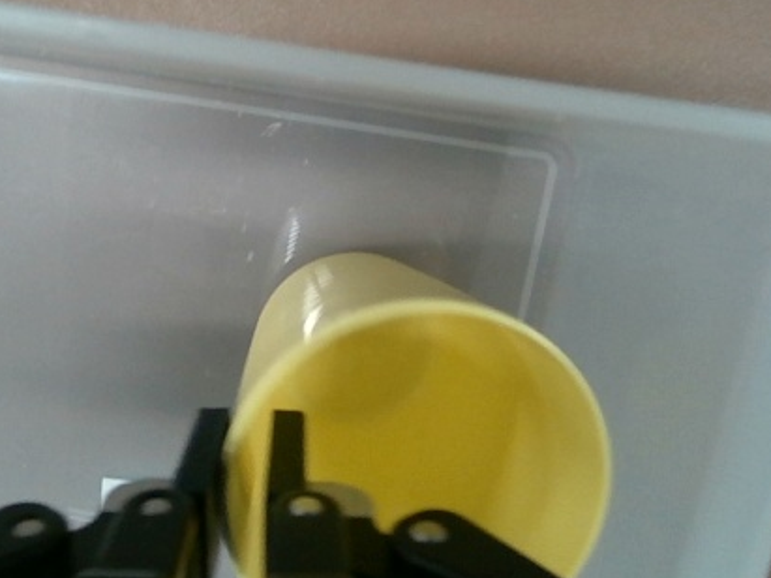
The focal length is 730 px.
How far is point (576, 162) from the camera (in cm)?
21.7
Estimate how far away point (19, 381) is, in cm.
23.1
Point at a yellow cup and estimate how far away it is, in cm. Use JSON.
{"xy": [441, 423], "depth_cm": 20.7}
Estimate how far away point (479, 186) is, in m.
0.219
